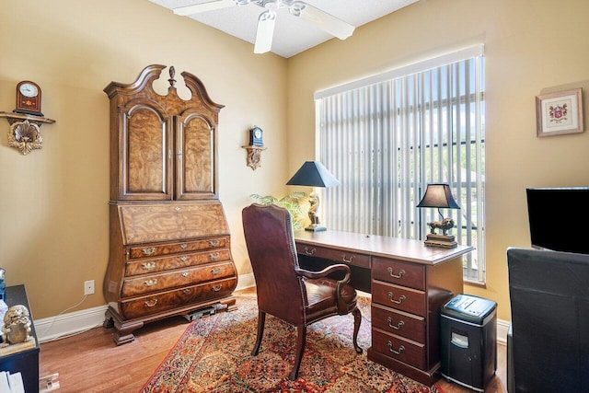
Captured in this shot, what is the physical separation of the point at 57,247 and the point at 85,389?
50.2 inches

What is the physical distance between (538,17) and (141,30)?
3.45m

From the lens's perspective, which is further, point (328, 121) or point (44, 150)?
point (328, 121)

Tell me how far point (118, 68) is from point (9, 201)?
145 centimetres

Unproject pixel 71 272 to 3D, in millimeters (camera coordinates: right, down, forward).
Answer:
(-1929, 660, 2668)

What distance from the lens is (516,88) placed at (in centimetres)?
245

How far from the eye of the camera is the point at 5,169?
2.38 metres

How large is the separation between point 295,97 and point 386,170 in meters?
1.80

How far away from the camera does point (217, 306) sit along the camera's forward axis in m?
3.00

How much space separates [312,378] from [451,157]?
2188 mm

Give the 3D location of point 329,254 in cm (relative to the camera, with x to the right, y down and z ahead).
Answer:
(28, 47, 248)

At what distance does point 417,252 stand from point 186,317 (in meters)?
2.09

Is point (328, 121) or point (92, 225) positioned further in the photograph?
point (328, 121)

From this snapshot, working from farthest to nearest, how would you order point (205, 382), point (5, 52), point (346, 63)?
point (346, 63)
point (5, 52)
point (205, 382)

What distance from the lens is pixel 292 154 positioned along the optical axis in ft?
14.5

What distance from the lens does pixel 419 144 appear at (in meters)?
3.07

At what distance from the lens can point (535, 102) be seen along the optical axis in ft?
7.71

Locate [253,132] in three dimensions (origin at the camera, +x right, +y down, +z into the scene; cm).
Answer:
(-52, -81, 389)

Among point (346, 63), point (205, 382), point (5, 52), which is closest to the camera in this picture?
point (205, 382)

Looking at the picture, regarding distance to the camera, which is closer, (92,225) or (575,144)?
(575,144)

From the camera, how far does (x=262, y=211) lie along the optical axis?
2.00 meters

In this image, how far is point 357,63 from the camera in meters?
3.58

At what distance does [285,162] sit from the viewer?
175 inches
